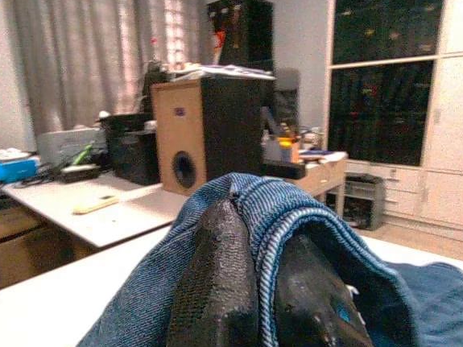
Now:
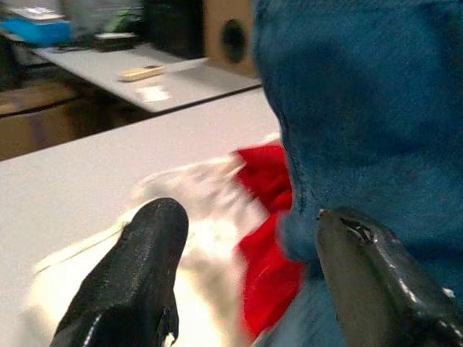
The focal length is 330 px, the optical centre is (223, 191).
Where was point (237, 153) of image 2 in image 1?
hidden
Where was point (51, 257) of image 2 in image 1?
out of view
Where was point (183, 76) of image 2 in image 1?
[138, 203]
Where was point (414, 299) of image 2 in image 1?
on the gripper
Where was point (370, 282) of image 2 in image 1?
on the gripper
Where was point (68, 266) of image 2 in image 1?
out of view
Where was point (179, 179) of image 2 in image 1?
hidden
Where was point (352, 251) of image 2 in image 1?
on the gripper
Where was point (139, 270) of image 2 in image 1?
on the gripper
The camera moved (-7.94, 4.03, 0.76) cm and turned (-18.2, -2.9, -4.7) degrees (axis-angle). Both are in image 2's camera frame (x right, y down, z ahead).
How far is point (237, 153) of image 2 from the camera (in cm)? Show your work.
In image 1: hidden, so can't triangulate
Estimated depth ~ 40.5 cm
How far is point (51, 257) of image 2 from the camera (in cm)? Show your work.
In image 1: out of view, so can't triangulate
Estimated depth ~ 32.6 cm
